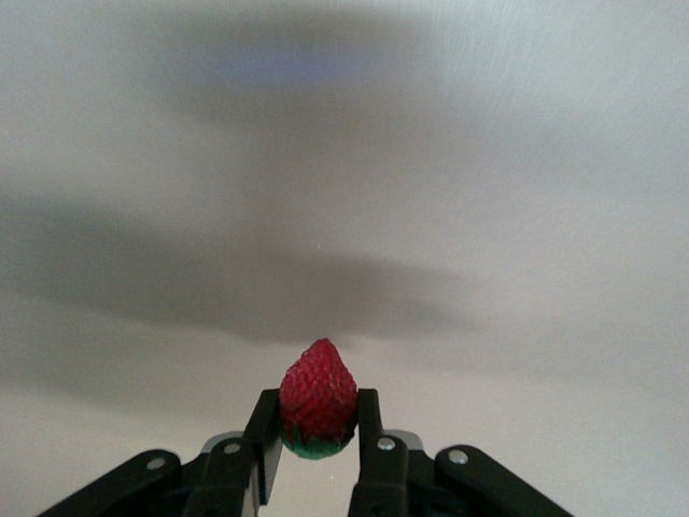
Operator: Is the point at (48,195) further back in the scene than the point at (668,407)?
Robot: No
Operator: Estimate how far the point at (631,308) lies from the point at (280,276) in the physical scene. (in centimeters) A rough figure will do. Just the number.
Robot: 16
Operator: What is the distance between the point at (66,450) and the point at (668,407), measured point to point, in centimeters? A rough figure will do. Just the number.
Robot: 35
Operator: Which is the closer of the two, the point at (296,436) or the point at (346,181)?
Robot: point at (296,436)
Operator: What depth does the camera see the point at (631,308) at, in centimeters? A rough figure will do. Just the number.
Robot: 19
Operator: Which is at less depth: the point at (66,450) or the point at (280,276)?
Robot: point at (280,276)
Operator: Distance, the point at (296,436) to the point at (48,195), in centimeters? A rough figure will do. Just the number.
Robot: 15
